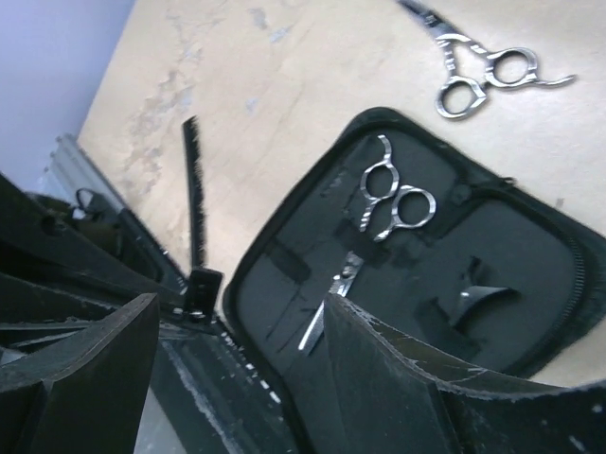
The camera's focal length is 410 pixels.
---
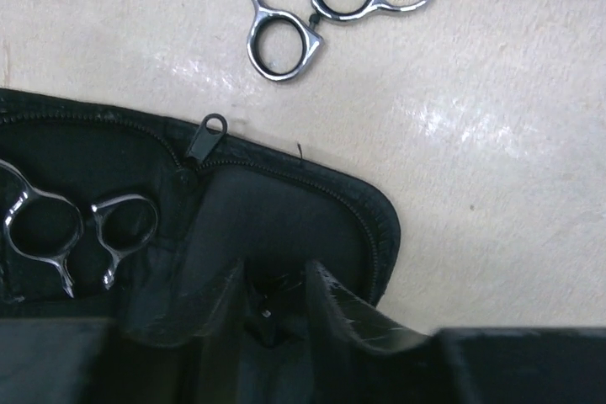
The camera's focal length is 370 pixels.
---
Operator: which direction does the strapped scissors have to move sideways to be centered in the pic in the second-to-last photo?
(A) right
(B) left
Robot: B
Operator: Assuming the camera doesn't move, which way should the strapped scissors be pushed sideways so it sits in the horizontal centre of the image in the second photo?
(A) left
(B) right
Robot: B
